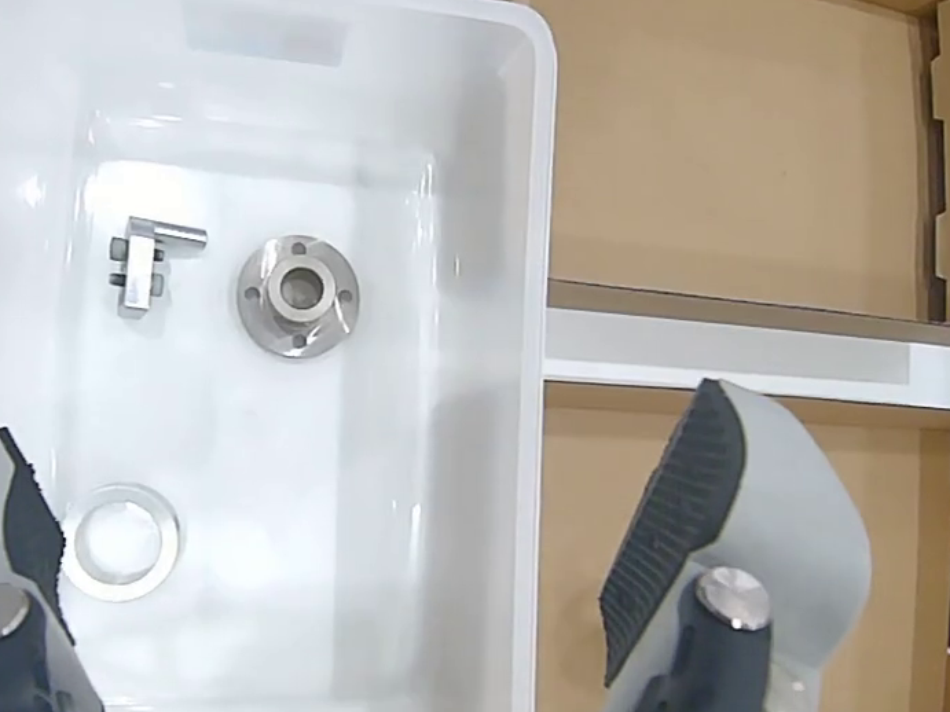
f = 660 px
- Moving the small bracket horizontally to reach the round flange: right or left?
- right
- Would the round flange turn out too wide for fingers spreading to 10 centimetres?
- no
